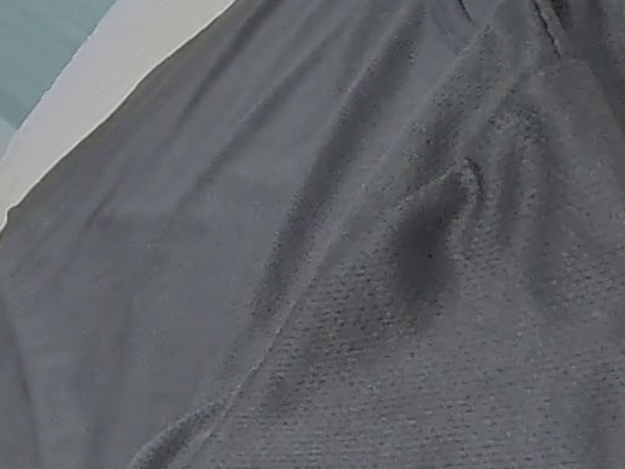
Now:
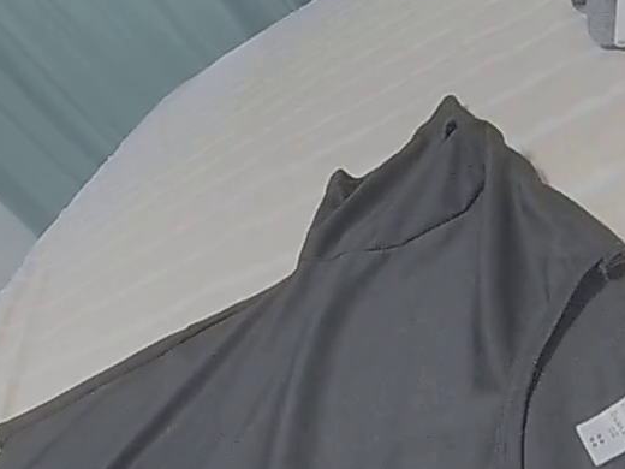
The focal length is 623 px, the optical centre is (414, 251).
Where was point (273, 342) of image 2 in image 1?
[208, 84]
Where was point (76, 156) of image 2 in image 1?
[66, 56]
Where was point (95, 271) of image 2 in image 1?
[68, 118]
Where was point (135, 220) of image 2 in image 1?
[105, 66]
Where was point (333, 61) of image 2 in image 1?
out of view
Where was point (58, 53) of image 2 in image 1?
out of view
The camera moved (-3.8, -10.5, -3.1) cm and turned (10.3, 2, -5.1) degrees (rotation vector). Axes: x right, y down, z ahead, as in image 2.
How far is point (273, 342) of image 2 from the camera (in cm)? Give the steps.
Same point in image 1: (208, 84)
Lens distortion: too large to triangulate
Depth ≈ 39.8 cm
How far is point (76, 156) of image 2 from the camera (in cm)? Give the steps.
Same point in image 1: (66, 56)
Lens distortion: too large to triangulate
Depth ≈ 219.5 cm
